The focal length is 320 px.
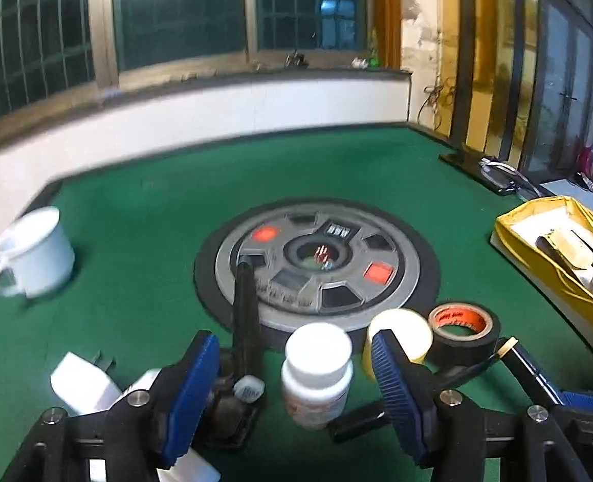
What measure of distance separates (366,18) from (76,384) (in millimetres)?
1692

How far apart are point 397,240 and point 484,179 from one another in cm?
24.7

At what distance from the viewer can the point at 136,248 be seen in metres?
0.309

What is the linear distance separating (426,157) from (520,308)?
0.380m

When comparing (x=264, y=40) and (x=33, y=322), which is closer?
(x=33, y=322)

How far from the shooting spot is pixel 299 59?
118.0 cm

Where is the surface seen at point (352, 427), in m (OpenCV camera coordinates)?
(0.030, 0.099, 0.146)

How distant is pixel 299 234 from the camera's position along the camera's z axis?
319 mm

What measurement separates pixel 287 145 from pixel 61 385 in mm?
533

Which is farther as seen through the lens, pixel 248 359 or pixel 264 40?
pixel 264 40

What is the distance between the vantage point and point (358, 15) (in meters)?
1.279

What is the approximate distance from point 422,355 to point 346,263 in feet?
0.422

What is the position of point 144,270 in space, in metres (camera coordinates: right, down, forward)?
(-0.145, 0.028, 0.278)

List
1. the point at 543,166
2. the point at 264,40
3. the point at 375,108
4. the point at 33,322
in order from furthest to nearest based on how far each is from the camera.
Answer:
the point at 543,166 → the point at 375,108 → the point at 264,40 → the point at 33,322

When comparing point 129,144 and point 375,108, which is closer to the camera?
point 129,144

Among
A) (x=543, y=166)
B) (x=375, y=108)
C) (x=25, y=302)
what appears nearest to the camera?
(x=25, y=302)

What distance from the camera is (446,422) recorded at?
61 millimetres

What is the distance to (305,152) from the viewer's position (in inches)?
21.23

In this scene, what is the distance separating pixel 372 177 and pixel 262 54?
1.056 metres

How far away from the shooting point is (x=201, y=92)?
1098 millimetres

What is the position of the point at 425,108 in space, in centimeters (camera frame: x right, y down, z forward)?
(69.4, -71.6, 149.7)

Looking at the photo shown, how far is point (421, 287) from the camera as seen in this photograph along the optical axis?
0.251m

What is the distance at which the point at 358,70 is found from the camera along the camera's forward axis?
127.2 cm
